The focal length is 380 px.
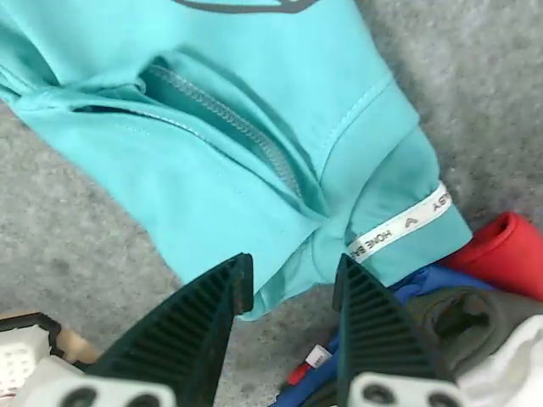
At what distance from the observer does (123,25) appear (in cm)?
15.6

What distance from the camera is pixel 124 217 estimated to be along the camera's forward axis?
20.2cm

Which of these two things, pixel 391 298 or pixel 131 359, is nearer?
pixel 131 359

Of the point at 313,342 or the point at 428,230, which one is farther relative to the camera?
the point at 313,342

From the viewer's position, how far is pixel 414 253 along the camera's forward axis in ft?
0.554

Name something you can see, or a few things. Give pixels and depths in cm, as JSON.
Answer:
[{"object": "white label", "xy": [400, 230], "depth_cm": 16.6}]

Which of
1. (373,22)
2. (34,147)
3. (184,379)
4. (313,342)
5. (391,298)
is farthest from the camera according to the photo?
(313,342)

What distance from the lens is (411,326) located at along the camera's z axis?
3.74 inches

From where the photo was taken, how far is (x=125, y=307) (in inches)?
9.14

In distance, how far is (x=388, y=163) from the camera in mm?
164

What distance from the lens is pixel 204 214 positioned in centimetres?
18.2

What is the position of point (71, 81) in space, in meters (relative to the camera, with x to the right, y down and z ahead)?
(-0.089, -0.052, 0.164)

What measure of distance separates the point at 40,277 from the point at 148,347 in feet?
0.586

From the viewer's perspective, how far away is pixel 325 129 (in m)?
0.167

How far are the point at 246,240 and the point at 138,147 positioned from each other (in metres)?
0.064

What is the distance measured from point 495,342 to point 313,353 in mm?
99

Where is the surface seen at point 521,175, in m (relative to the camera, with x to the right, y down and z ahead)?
(0.112, -0.013, 0.178)

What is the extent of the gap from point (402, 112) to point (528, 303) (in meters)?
0.094
